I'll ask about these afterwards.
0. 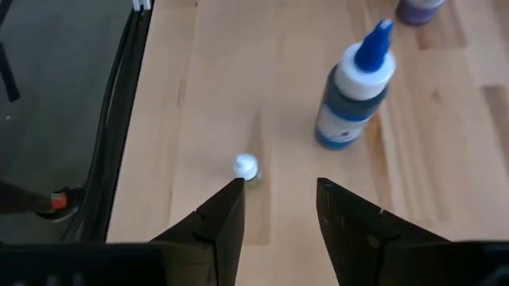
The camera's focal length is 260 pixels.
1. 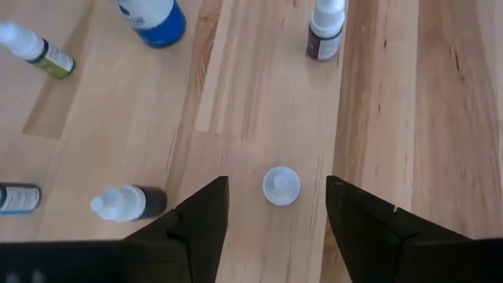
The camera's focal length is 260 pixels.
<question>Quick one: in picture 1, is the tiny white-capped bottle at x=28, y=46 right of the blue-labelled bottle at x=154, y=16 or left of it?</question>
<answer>left</answer>
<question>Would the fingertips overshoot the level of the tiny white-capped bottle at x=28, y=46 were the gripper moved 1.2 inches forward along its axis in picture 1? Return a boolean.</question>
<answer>false</answer>
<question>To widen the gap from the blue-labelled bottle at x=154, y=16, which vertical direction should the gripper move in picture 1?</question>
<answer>down</answer>
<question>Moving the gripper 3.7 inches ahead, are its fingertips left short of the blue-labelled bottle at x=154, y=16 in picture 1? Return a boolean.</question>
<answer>false</answer>
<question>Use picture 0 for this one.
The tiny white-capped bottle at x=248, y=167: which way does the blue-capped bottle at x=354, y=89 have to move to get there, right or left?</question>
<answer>left</answer>
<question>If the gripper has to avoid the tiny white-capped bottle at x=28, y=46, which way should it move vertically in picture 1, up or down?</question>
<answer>down</answer>
